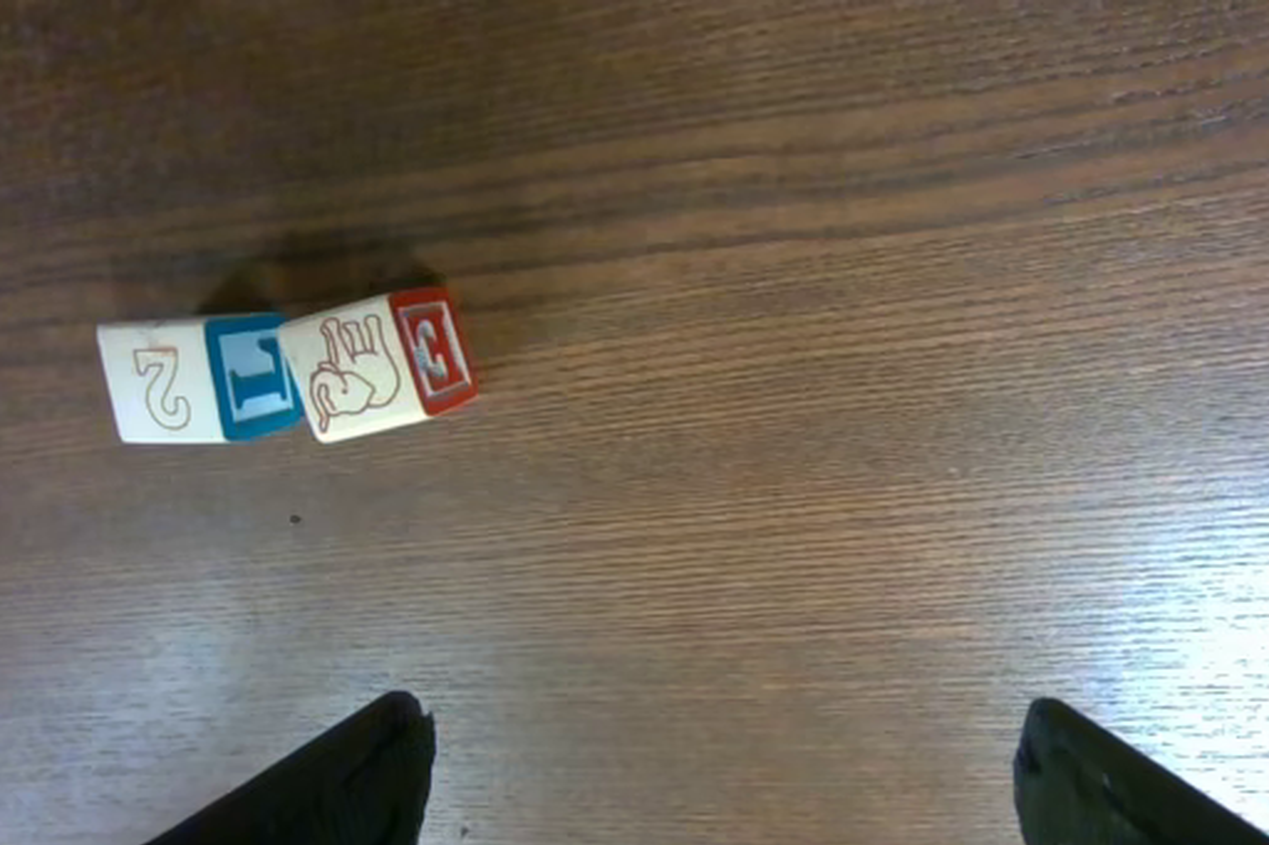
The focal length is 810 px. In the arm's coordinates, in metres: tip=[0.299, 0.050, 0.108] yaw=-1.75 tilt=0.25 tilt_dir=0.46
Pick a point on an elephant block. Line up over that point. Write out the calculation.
Elephant block: pixel (380, 365)
Spot straight below the gripper: (790, 477)
Gap right in the image ~ -0.094 m
Gap up in the image ~ 0.031 m
Image right, in the arm's axes = (cos(yaw), sin(yaw)) = (cos(-1.75), sin(-1.75)) = (-0.178, -0.984)
Image up, in the arm's axes = (-sin(yaw), cos(yaw)) = (0.984, -0.178)
Move = gap right * image right + gap up * image up = -0.094 * (-0.178, -0.984) + 0.031 * (0.984, -0.178) = (0.047, 0.087) m
Target = tip + move = (0.299, 0.050) + (0.047, 0.087) = (0.346, 0.137) m
Distance to move = sqrt(0.047**2 + 0.087**2) = 0.099 m
Lined up to begin with (within 0.02 m)? 0.099 >= 0.02, so no
